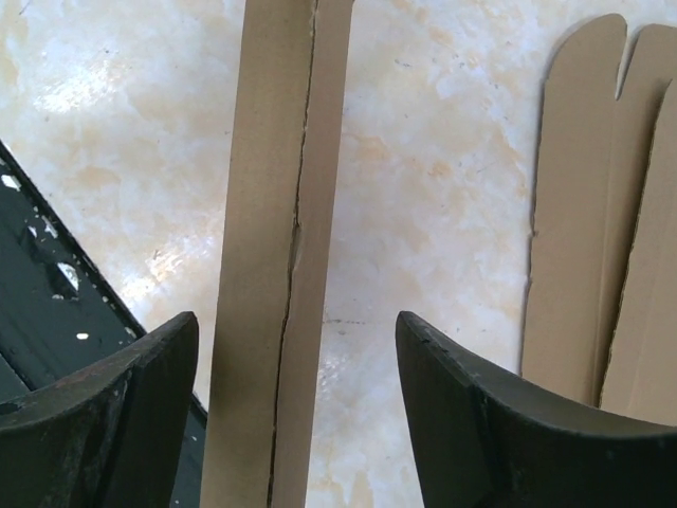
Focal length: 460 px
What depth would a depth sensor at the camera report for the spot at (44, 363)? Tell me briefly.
The camera is 24.5 cm from the spot at (44, 363).

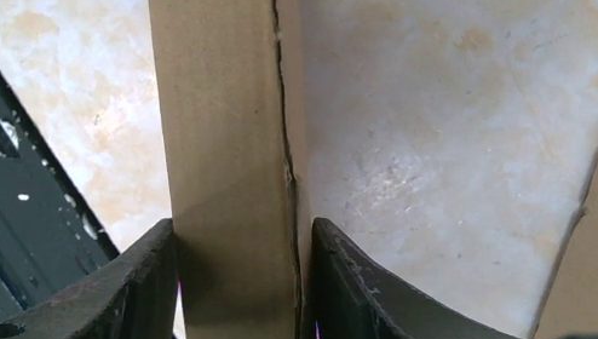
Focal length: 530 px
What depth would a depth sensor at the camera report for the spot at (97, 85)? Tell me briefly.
The camera is 25.7 cm from the spot at (97, 85).

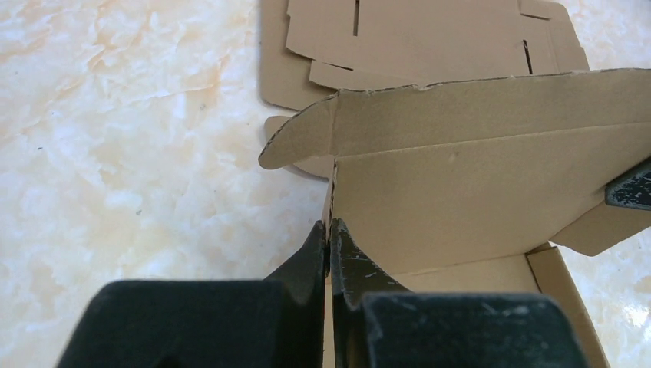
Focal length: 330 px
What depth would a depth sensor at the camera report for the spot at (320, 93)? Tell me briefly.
The camera is 30.3 cm from the spot at (320, 93).

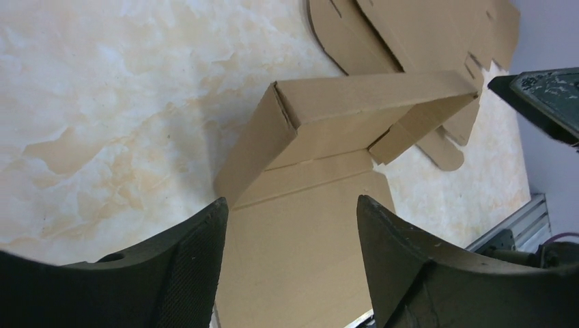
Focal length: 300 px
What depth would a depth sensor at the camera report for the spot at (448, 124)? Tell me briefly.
The camera is 45.0 cm from the spot at (448, 124).

